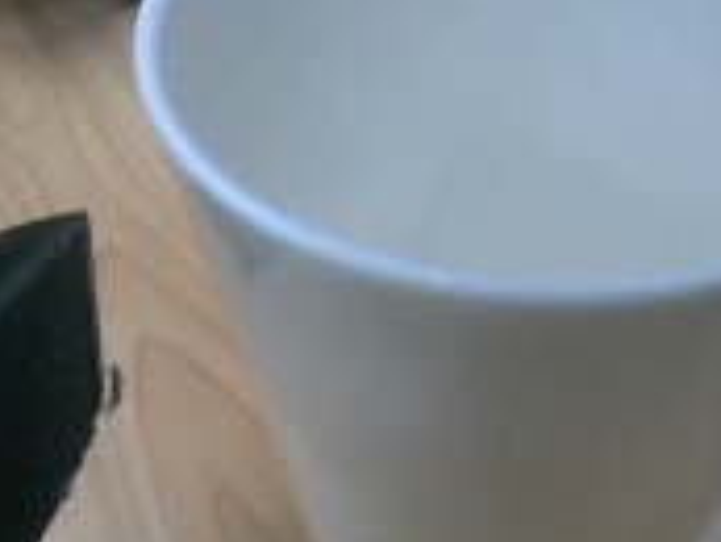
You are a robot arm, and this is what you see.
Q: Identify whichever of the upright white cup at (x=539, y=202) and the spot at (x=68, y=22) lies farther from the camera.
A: The spot at (x=68, y=22) is the more distant one.
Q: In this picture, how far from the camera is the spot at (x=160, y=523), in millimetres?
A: It's about 163 millimetres away.
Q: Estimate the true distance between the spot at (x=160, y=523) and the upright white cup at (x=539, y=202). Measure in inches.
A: My estimate is 3.4 inches.
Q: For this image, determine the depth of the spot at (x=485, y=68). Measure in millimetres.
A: Roughly 130 millimetres.
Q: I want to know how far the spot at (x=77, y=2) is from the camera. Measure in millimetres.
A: Somewhere near 275 millimetres.
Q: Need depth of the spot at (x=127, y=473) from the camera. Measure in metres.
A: Roughly 0.170 metres from the viewpoint.
